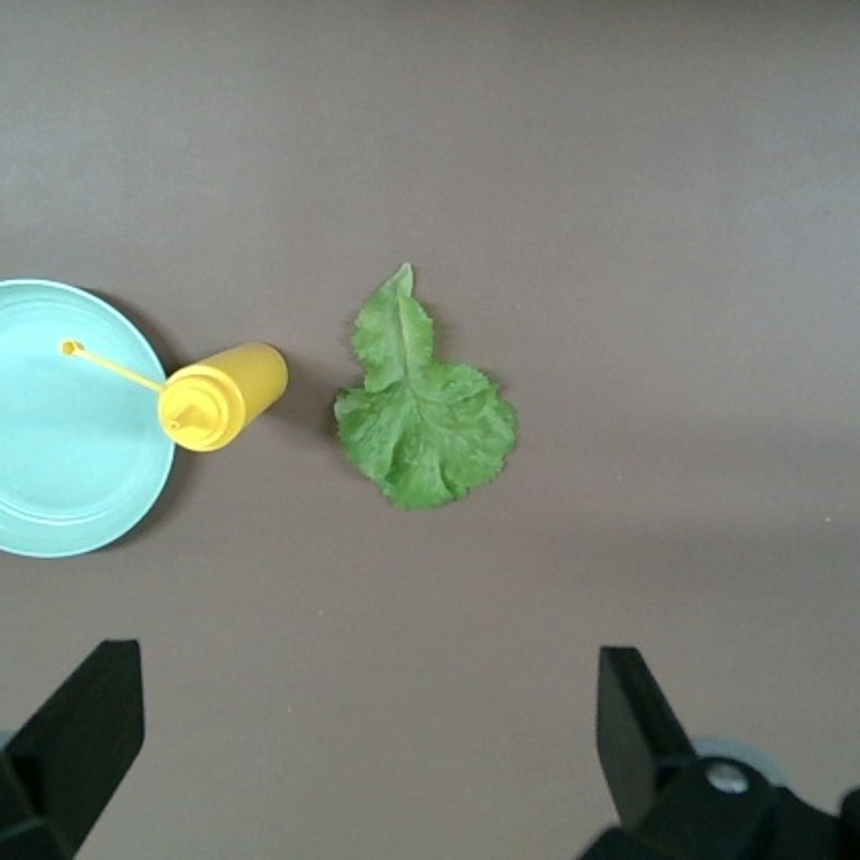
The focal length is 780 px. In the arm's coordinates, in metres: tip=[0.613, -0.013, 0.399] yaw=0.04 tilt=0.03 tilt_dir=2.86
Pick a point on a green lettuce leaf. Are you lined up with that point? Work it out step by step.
Green lettuce leaf: at (430, 427)
Spot straight below the gripper: (423, 406)
Gap right in the picture ≈ 0.004 m
Gap up in the picture ≈ -0.016 m
Picture right, in the arm's axes = (cos(yaw), sin(yaw)) = (cos(0.04), sin(0.04)) = (0.999, 0.040)
Picture up, in the arm's axes = (-sin(yaw), cos(yaw)) = (-0.040, 0.999)
Move = gap right * picture right + gap up * picture up = 0.004 * (0.999, 0.040) + (-0.016) * (-0.040, 0.999) = (0.005, -0.016) m
Goal = tip + move = (0.613, -0.013) + (0.005, -0.016) = (0.618, -0.029) m
Distance to move = sqrt(0.005^2 + (-0.016)^2) = 0.017 m
Lined up (within 0.02 m)? 0.017 < 0.02, so yes
